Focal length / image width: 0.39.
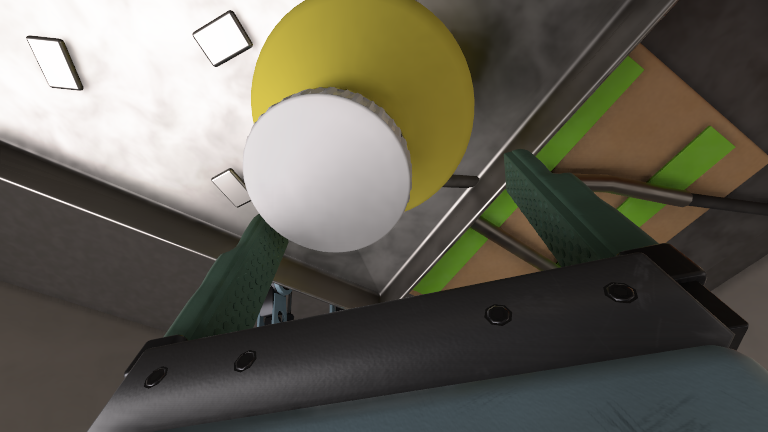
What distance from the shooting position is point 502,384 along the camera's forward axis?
47mm

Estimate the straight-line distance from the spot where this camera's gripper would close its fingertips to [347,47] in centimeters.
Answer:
8.3

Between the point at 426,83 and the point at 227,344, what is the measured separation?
15.7cm

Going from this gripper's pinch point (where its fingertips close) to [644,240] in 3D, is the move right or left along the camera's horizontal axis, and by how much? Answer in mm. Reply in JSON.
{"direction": "right", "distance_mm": 63}

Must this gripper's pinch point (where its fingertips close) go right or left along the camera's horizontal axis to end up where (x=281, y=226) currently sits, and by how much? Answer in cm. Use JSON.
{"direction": "left", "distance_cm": 4.5}

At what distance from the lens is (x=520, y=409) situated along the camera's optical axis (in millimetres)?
43

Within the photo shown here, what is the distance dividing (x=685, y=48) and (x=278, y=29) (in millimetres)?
499

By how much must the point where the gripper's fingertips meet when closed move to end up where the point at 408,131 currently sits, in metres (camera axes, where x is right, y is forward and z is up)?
(0.011, 0.013, 0.037)

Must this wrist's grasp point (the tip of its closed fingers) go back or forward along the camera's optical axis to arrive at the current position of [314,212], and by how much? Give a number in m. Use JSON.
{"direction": "back", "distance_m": 0.024}

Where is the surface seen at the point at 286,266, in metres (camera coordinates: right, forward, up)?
(-0.159, 0.516, -0.083)

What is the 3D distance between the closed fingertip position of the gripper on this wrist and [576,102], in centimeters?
28.8

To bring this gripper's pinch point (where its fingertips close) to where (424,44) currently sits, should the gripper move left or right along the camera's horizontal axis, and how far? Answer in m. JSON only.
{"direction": "right", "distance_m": 0.021}

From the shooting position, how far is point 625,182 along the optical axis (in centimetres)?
44.4

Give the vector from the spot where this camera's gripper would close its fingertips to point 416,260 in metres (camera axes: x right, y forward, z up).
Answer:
(0.050, 0.354, -0.079)

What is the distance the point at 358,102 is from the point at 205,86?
35.3 cm

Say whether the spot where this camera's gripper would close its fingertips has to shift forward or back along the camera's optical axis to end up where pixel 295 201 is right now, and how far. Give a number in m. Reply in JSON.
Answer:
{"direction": "back", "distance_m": 0.026}

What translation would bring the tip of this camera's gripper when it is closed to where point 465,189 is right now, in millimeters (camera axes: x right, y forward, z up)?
(114, 296, 30)

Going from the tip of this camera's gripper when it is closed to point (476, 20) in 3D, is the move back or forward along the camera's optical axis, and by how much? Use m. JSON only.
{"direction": "forward", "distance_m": 0.181}

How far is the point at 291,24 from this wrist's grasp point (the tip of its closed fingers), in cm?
12.2

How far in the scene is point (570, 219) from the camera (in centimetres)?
9.2
